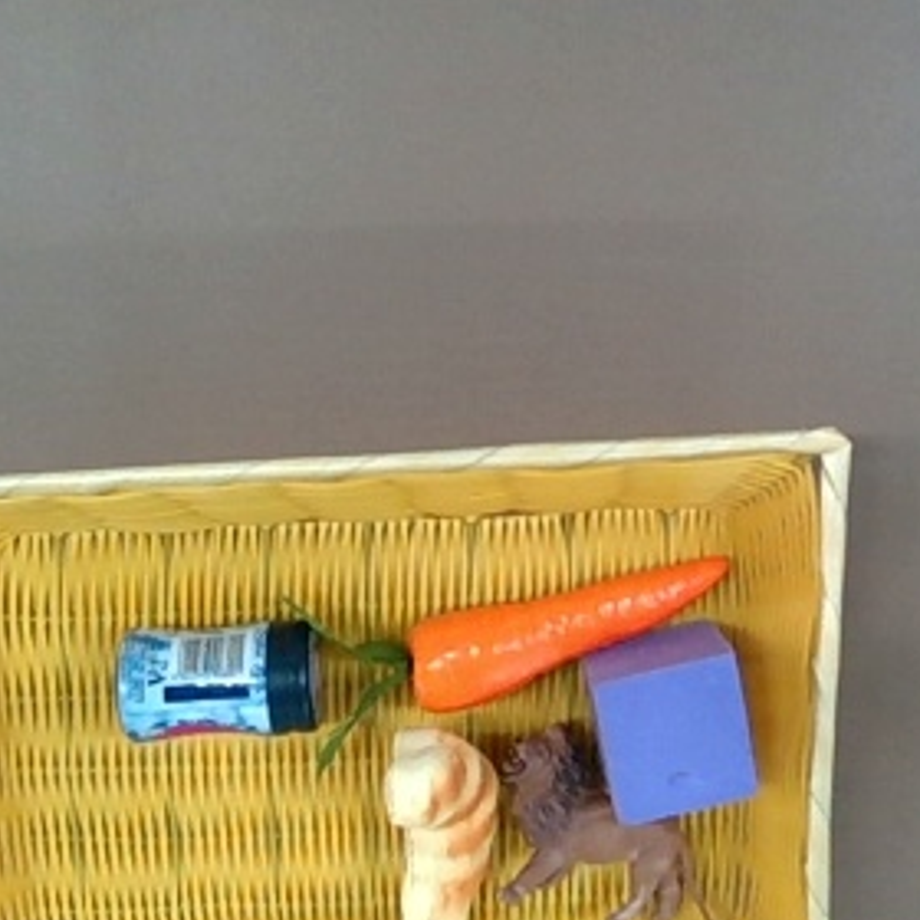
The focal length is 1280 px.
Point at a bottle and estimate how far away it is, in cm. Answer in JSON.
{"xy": [221, 678], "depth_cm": 51.4}
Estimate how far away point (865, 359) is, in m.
0.546
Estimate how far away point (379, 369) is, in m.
0.538
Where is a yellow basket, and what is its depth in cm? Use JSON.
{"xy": [221, 875], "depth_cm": 57.8}
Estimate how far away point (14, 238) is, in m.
0.521
